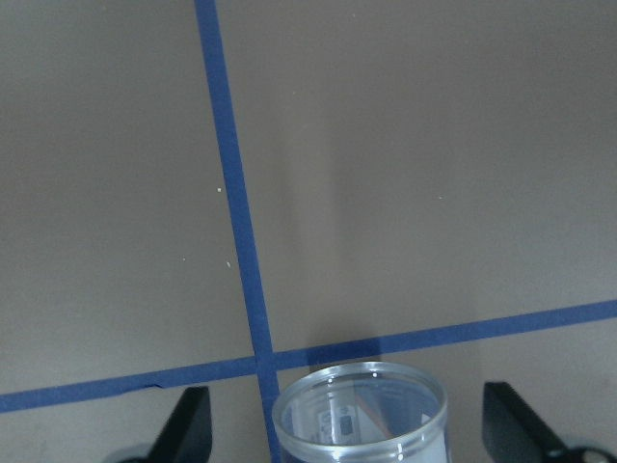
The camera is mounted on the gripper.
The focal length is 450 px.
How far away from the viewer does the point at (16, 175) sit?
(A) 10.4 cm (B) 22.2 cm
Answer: B
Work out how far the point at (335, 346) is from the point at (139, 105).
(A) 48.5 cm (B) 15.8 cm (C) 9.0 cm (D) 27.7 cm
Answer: B
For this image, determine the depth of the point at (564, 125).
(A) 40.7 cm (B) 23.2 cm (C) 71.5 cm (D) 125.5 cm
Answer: B
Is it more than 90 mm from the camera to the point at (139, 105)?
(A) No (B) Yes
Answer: B
